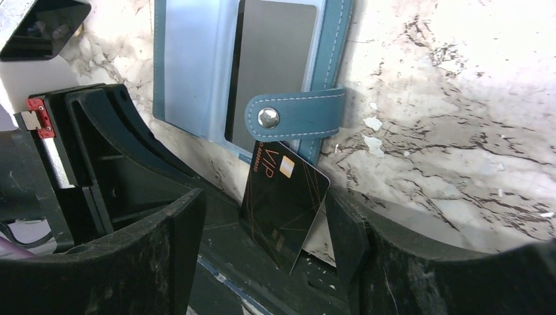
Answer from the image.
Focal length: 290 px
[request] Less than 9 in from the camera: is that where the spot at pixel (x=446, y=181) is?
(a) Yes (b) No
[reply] a
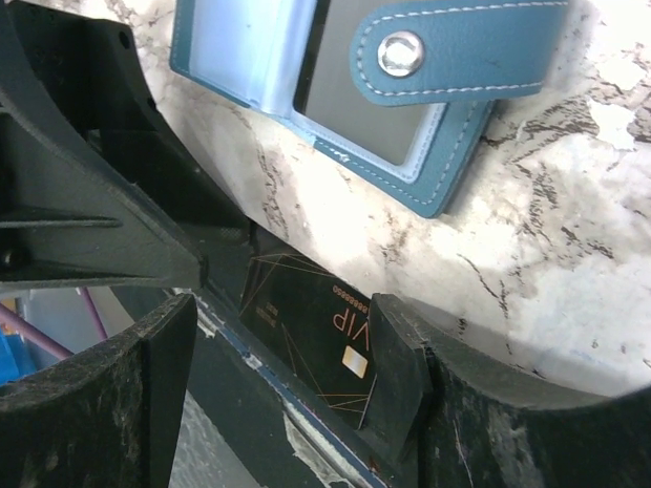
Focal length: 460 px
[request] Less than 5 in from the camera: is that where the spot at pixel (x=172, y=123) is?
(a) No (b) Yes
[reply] a
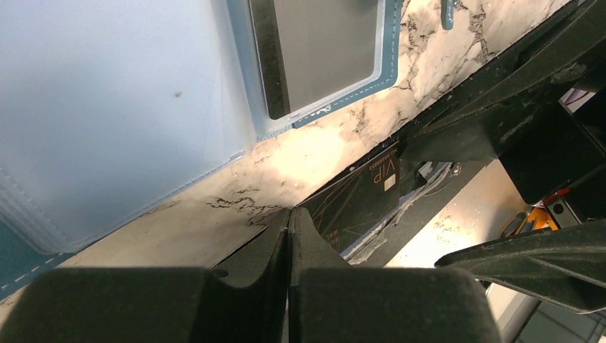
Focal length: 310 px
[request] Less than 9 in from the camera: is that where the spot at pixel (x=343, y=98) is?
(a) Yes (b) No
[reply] a
